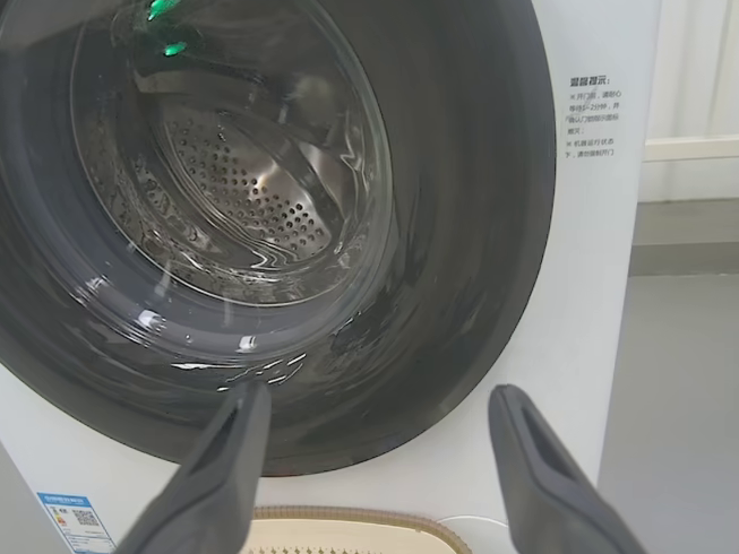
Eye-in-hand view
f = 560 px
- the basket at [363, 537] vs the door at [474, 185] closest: door
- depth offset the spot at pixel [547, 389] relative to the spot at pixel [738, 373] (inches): -17
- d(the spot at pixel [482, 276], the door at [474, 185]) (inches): 2
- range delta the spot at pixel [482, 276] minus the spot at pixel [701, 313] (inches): -27
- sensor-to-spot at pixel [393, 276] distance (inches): 15
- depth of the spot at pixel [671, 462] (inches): 28
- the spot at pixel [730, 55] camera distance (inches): 46
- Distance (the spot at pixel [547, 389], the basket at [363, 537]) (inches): 9
